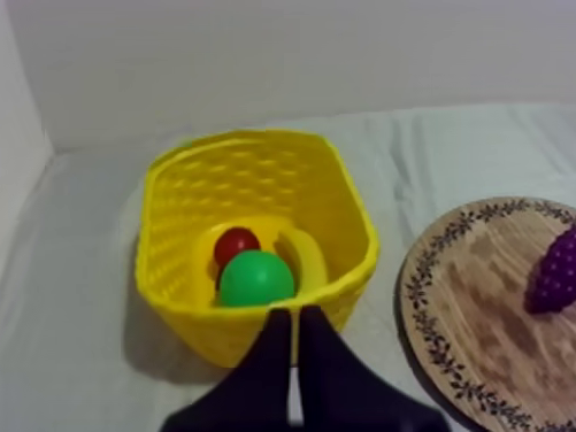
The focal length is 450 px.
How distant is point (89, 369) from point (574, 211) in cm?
57.2

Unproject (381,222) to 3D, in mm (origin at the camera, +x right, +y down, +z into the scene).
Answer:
(106, 7, 502)

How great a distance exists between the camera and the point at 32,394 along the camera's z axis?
35.3cm

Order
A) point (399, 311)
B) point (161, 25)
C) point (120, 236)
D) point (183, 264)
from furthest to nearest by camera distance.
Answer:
point (161, 25) > point (120, 236) > point (183, 264) > point (399, 311)

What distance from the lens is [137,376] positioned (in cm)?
37.0

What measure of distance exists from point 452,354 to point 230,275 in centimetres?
20.4

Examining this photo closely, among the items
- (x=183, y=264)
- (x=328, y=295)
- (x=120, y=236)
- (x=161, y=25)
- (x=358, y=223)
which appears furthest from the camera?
(x=161, y=25)

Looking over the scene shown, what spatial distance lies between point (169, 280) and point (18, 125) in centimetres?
40.2

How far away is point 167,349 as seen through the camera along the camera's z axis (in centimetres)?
39.1

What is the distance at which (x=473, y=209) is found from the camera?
0.489 m

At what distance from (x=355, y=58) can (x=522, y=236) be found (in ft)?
1.214

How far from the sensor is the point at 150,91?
25.90 inches

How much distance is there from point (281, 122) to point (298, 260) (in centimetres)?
35.0

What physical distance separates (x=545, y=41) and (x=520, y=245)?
0.432 meters

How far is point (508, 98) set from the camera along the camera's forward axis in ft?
2.288

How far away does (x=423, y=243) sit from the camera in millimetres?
457

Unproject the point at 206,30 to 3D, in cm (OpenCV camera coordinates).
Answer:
(-11.9, -27.3, 60.7)

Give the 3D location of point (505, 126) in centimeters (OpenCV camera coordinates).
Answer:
(34.5, -14.2, 63.7)

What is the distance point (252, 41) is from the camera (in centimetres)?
62.7

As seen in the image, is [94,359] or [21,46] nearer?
[94,359]

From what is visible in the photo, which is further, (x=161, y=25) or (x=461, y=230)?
(x=161, y=25)

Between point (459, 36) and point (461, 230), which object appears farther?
point (459, 36)

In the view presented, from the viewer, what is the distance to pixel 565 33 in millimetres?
626
